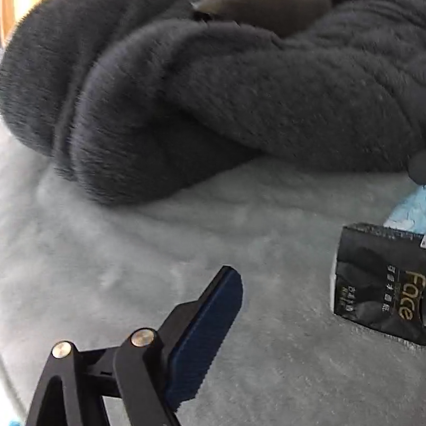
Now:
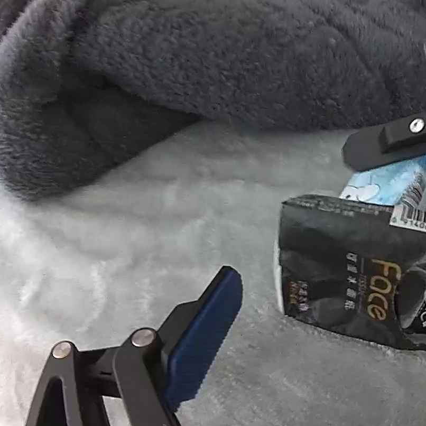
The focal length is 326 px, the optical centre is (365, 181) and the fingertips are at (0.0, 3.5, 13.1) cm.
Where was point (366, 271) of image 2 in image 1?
[401, 280]
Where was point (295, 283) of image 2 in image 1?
[345, 288]
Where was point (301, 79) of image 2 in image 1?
[353, 129]
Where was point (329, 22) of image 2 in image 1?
[377, 80]
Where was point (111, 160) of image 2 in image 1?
[185, 181]
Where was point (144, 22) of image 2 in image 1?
[230, 74]
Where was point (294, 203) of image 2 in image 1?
[352, 228]
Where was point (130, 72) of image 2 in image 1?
[215, 112]
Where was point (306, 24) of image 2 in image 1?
[359, 82]
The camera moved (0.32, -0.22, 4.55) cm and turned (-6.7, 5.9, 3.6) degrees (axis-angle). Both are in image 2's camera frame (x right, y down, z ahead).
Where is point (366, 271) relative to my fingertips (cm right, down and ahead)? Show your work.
Match in image 1: (401, 280)
Lens distortion: too large to triangulate
Depth ≈ 10.6 cm
Right of the camera = (x − centre x) × depth ÷ focal length = (366 − 365) × 10.6 ÷ 326 = 0.0 cm
Down from the camera = (y − centre y) × depth ÷ focal length = (271 − 181) × 10.6 ÷ 326 = 2.9 cm
From the fingertips = (right, down, depth) − fingertips = (0.0, 2.9, 10.6) − (0.0, 3.5, 13.1) = (0.0, -0.6, -2.5) cm
If I closed now, would that point be between the fingertips? maybe
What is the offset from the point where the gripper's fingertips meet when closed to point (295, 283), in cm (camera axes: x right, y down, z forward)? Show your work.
Match in image 1: (345, 288)
Lens distortion: small
Corrected for the turn = (345, 288) rotated by (6.7, -5.9, -3.6) degrees = (318, 250)
Disparity in y = 250 − 283 = -33 px
Pixels from centre = 250 − 181 = 69 px
Depth = (focal length × move down − pixels from centre × move ahead) ÷ disparity = (326 × (-0.22) − 69 × 4.55) ÷ (-33) = (-71.72 − 313.95) ÷ (-33) = -385.67 ÷ (-33) = 11.7 cm
Right of the camera ≈ -2.7 cm
Down from the camera ≈ 3.9 cm
From the fingertips = (right, down, depth) − fingertips = (-2.7, 3.9, 11.7) − (0.0, 3.5, 13.1) = (-2.7, 0.4, -1.4) cm
If I closed now, would that point be between the fingertips? maybe
